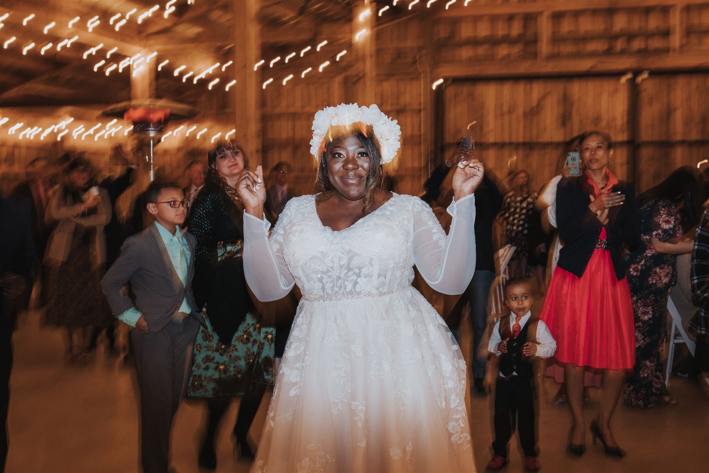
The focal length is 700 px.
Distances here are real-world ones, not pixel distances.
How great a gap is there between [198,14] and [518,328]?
314 inches

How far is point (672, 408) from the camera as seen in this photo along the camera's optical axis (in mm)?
4602

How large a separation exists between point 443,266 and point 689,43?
36.0ft

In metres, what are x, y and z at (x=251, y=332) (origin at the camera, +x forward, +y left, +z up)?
(3.43, 0.50, -0.47)

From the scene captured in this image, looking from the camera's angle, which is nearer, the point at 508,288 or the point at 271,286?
the point at 271,286

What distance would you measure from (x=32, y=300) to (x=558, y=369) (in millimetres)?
6902

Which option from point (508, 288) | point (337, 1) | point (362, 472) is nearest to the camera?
point (362, 472)

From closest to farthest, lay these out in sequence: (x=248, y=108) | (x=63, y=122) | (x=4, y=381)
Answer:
(x=4, y=381), (x=248, y=108), (x=63, y=122)

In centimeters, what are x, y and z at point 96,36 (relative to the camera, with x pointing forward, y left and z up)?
(902, 331, 256)

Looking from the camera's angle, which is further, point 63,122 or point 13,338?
point 63,122

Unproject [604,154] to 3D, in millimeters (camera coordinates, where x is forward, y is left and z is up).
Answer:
(3625, -1291, 423)

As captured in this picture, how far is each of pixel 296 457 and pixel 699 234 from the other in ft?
8.83

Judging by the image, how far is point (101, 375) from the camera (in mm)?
5402

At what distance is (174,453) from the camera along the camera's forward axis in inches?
149

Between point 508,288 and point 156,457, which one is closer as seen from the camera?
point 156,457

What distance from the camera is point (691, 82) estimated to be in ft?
38.1

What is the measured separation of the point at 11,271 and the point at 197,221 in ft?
2.77

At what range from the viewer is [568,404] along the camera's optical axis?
421 cm

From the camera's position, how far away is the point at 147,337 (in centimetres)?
308

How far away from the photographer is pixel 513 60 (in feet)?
38.8

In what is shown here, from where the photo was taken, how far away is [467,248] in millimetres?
2246

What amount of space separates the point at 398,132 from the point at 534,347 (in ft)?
5.03

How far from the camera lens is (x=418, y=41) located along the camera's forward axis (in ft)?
40.3
